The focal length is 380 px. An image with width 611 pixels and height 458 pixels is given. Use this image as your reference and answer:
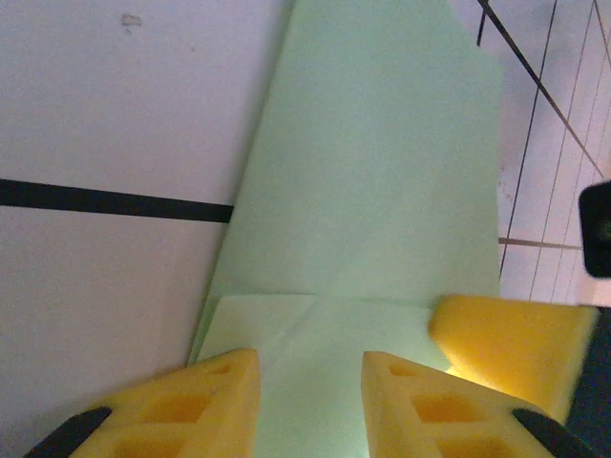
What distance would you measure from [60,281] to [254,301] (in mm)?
43

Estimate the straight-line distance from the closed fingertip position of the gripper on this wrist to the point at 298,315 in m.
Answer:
0.016

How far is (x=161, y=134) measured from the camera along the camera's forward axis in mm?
71

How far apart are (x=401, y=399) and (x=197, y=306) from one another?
46 millimetres

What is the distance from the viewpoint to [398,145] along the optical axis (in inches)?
5.07

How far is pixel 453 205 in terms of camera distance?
0.552 feet

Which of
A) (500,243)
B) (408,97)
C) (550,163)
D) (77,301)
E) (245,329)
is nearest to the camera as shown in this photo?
(77,301)

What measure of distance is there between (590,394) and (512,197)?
0.163 metres

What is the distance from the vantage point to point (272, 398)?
4.11 inches

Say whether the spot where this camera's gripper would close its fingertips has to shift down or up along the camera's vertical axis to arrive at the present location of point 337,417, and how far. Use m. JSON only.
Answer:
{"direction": "down", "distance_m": 0.029}

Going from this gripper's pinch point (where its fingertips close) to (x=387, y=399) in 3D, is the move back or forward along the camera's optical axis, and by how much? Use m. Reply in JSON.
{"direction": "back", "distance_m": 0.026}

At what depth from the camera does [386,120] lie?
0.122 metres

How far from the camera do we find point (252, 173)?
0.088 metres

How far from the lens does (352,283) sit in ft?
0.402

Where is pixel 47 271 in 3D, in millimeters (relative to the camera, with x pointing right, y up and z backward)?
(-42, -7, -62)

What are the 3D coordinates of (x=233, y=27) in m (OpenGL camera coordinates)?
(-0.015, 0.042, -0.078)

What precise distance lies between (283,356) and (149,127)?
6.8 cm

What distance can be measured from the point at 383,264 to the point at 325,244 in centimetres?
3.3

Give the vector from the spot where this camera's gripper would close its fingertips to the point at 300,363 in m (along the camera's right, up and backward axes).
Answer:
(-0.002, -0.004, -0.016)

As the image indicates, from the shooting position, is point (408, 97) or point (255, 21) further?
point (408, 97)

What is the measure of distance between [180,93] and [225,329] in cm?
5.3

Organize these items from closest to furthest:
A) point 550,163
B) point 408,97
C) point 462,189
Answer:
point 408,97 → point 462,189 → point 550,163

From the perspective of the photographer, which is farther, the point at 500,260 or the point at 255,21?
the point at 500,260

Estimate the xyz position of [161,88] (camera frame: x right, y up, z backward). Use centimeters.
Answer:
(-2.6, 2.7, -7.0)

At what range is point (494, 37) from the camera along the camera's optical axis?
17.3 cm

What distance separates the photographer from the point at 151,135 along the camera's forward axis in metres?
0.070

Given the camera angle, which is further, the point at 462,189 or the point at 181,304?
the point at 462,189
